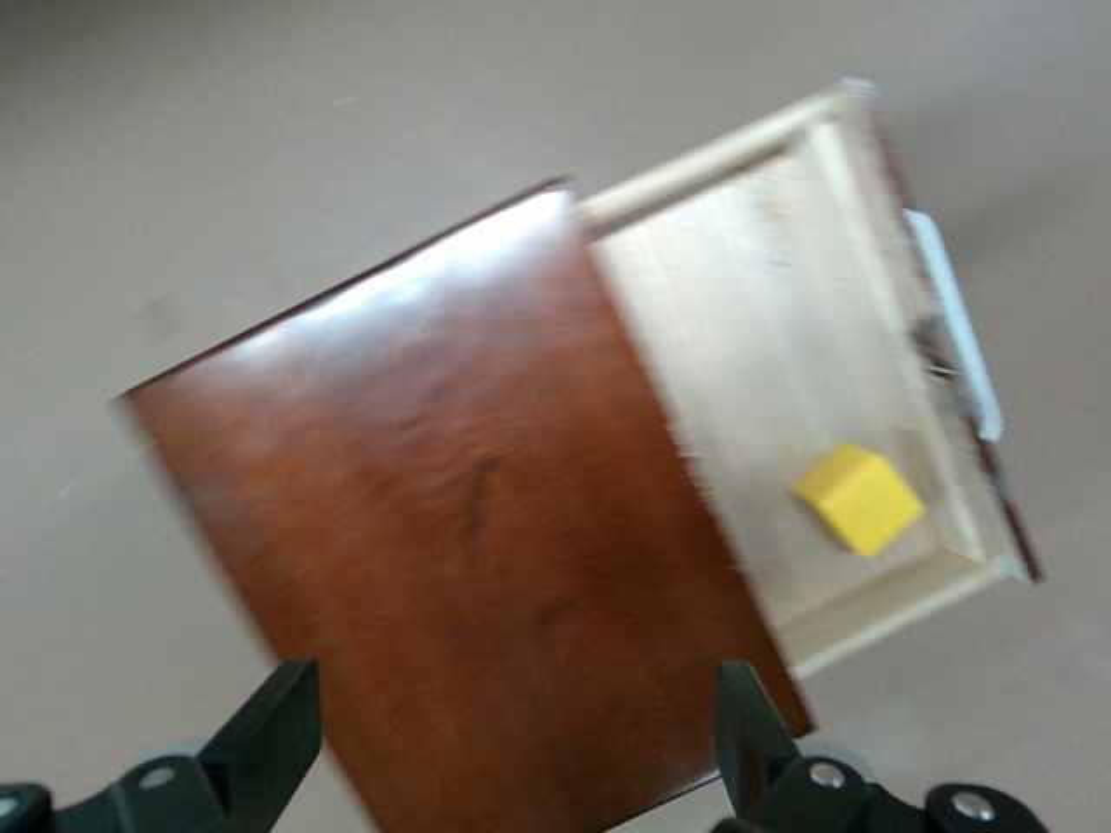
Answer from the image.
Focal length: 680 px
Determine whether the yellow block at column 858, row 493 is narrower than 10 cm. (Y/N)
Y
